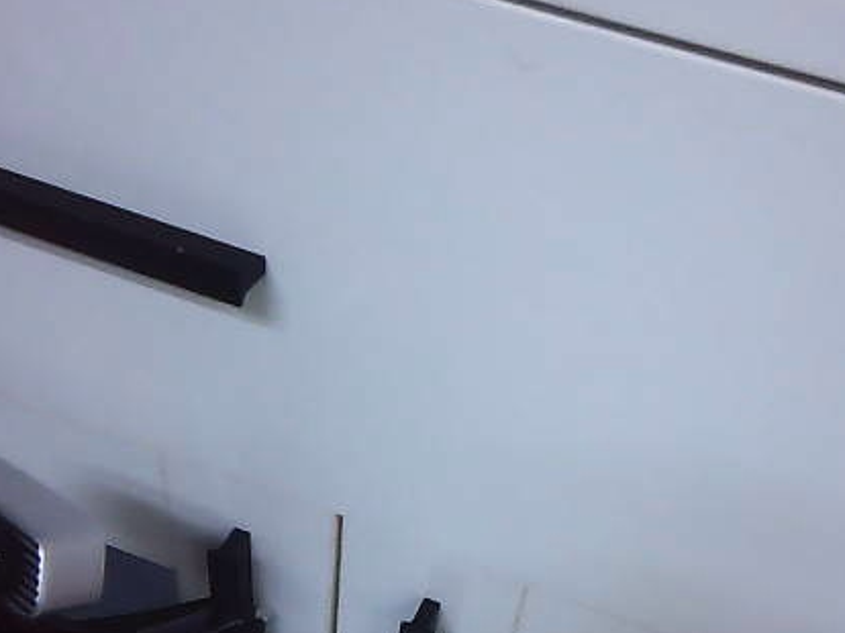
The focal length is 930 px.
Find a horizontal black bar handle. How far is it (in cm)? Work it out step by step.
Position in the image: (107, 231)
Edges: (47, 242), (64, 190)
Span in the image = √((64 − 47)² + (242 − 190)²) = 55 px
Real span ≈ 1.6 cm
Distance from the camera = focal length × real span / span in the image = 930 × 1.6 / 55 = 27.1 cm
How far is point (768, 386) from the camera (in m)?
0.239
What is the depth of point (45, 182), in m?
0.273
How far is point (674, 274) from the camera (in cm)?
22.8
